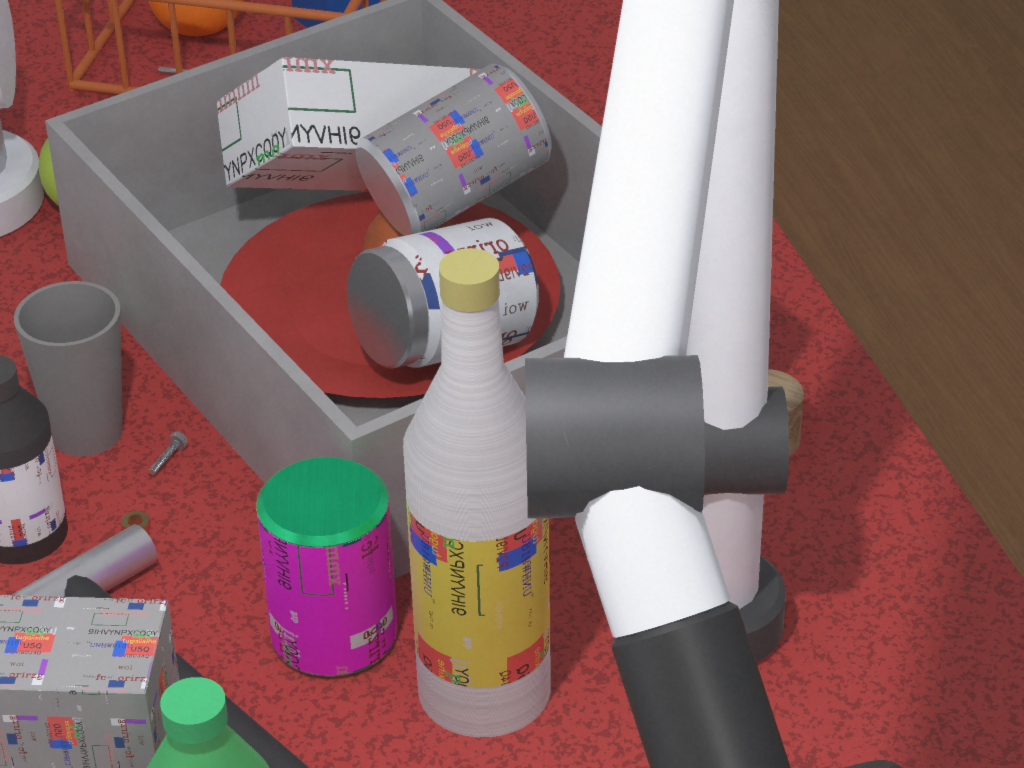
how far away is pixel column 274, row 626 from the camera in this shot
1.45m
Tell me the distance from the camera to the bolt @ column 174, row 445.
1.61m
From this vantage point, how far off is pixel column 365, row 393?
1.62m
How far apart, point to point, are pixel column 274, row 626 and the jar @ column 411, row 291?
0.24m
How far does the box @ column 317, row 119 lie from the point of view of this shot?
1.66m
If I'm looking through this camera, how far away is the can @ column 454, row 150?
1.62m
